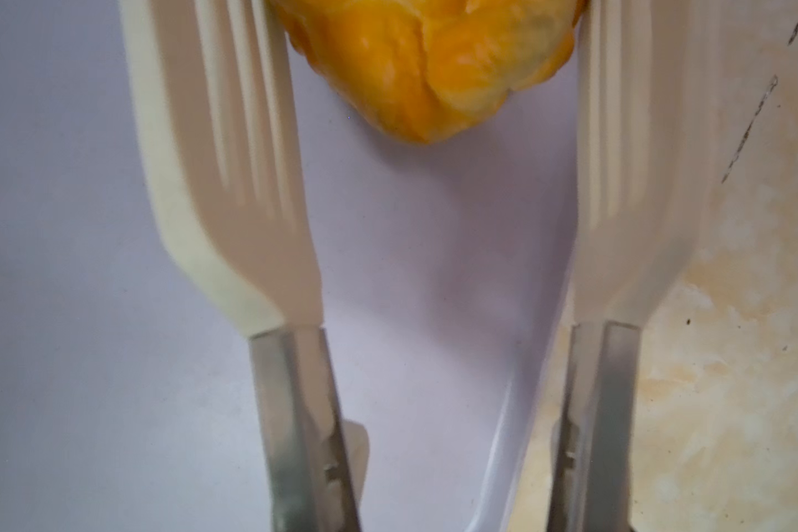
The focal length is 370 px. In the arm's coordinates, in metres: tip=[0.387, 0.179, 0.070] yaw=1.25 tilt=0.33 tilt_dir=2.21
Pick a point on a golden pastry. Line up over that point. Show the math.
Golden pastry: pixel (430, 40)
Where the gripper would land: (420, 388)
Offset right in the picture ≈ -0.003 m
Offset up in the picture ≈ 0.098 m
Picture right, in the arm's axes = (cos(yaw), sin(yaw)) = (cos(1.25), sin(1.25)) = (0.315, 0.949)
Picture up, in the arm's axes = (-sin(yaw), cos(yaw)) = (-0.949, 0.315)
Move = offset right × picture right + offset up × picture up = -0.003 × (0.315, 0.949) + 0.098 × (-0.949, 0.315) = (-0.094, 0.028) m
New position = tip + move = (0.387, 0.179) + (-0.094, 0.028) = (0.293, 0.207) m
Length of the move = √((-0.094)² + 0.028²) = 0.098 m
Lined up to begin with (within 0.02 m)? 0.098 ≥ 0.02, so no
